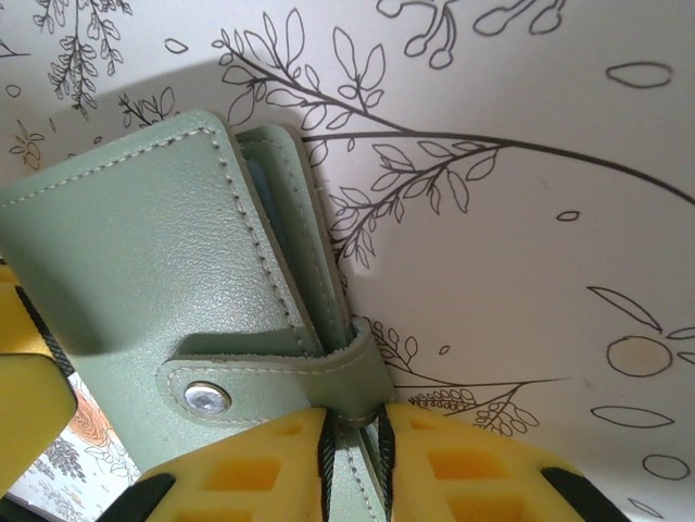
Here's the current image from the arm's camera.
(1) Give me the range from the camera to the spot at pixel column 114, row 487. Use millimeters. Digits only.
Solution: 208
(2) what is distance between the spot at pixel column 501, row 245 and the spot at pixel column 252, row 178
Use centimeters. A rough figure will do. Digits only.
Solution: 4
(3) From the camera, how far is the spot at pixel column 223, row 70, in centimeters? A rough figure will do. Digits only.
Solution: 8
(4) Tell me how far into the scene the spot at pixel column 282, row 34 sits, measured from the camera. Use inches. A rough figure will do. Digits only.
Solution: 3
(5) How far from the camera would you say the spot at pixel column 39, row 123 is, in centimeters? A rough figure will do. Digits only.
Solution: 11
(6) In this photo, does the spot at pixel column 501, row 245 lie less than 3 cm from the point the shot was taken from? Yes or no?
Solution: No
